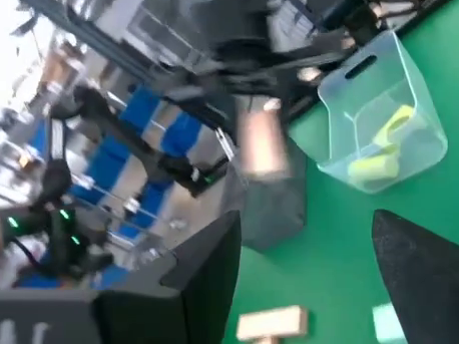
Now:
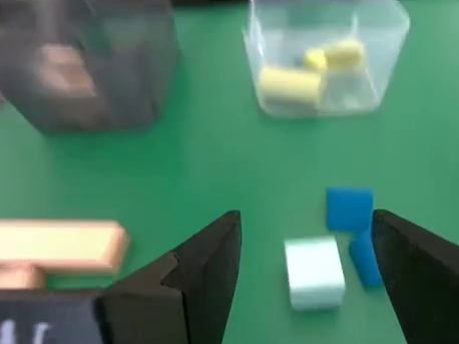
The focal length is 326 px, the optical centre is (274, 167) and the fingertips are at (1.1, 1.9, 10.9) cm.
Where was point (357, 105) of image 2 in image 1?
[429, 160]
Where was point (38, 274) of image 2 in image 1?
[276, 339]
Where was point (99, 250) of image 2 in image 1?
[295, 323]
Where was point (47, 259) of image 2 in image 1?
[276, 331]
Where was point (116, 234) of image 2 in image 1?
[300, 312]
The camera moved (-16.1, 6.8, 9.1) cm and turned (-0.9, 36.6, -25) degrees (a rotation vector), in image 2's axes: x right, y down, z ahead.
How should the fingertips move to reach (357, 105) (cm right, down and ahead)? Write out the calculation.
Match in image 1: (429, 160)
Lens distortion: small
Corrected for the turn = (429, 160) rotated by (0.9, -36.6, 25) degrees = (206, 173)
Disparity in x = 206 - 357 = -151 px
Pixels from centre = 206 - 274 = -68 px
Depth = (focal length × move right - pixels from centre × move ahead) / disparity = (326 × (-16.1) - (-68) × 9.1) / (-151) = (-5248.6 - (-618.8)) / (-151) = -4629.8 / (-151) = 30.7 cm
Right of the camera = (x - centre x) × depth / focal length = (357 - 274) × 30.7 / 326 = 7.8 cm
Down from the camera = (y - centre y) × depth / focal length = (105 - 167) × 30.7 / 326 = -5.8 cm
From the fingertips = (right, down, depth) - fingertips = (7.8, -5.8, 30.7) - (1.1, 1.9, 10.9) = (6.7, -7.7, 19.8) cm
Would the fingertips close on that exact spot? no
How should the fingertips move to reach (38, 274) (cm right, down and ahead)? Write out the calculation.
Match in image 1: (276, 339)
Lens distortion: small
Corrected for the turn = (276, 339) rotated by (0.9, -36.6, 25) degrees = (-66, 313)
Disparity in x = -66 - 38 = -104 px
Pixels from centre = -66 - 274 = -340 px
Depth = (focal length × move right - pixels from centre × move ahead) / disparity = (326 × (-16.1) - (-340) × 9.1) / (-104) = (-5248.6 - (-3094)) / (-104) = -2154.6 / (-104) = 20.7 cm
Right of the camera ≈ -15.2 cm
Down from the camera ≈ 6.9 cm
From the fingertips = (right, down, depth) - fingertips = (-15.2, 6.9, 20.7) - (1.1, 1.9, 10.9) = (-16.3, 5.0, 9.8) cm
Would the fingertips close on that exact spot? no
